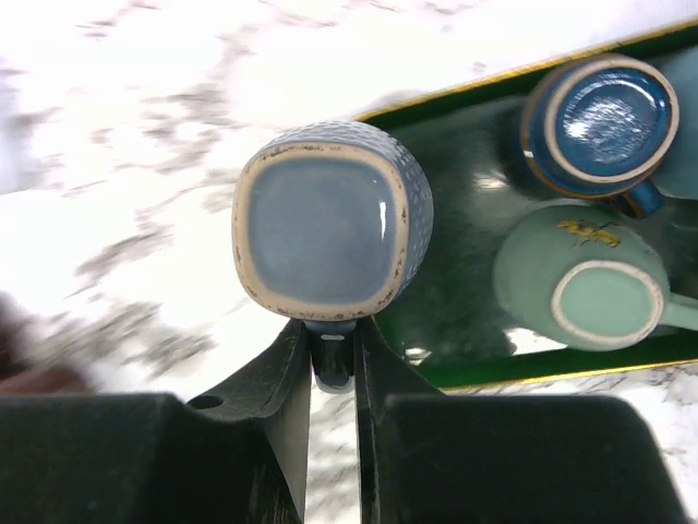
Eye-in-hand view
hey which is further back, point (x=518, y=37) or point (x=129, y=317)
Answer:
point (x=129, y=317)
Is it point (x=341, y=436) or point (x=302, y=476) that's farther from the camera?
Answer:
point (x=341, y=436)
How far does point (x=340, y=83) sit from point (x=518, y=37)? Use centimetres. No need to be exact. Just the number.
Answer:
11
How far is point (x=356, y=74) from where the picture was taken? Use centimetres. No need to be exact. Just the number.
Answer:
28
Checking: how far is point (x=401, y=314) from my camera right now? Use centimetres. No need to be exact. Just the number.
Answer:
30
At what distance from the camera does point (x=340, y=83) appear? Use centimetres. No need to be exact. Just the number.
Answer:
29
